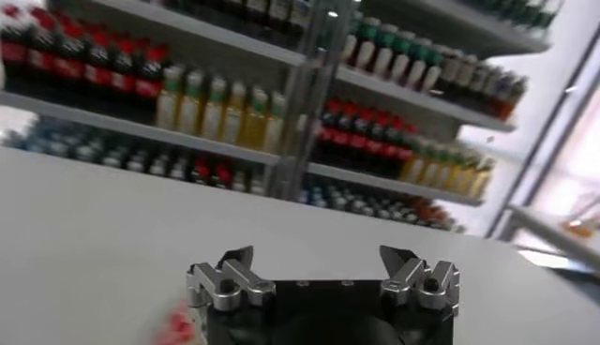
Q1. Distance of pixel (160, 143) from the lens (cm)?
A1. Seen from the camera, pixel (160, 143) lies at a depth of 127 cm.

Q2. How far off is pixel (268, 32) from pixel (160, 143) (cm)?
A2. A straight line from pixel (160, 143) to pixel (268, 32) would be 63 cm long.

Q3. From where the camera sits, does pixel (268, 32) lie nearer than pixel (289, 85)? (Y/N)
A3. Y

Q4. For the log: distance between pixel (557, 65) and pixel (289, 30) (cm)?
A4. As the crow flies, pixel (557, 65) to pixel (289, 30) is 188 cm.

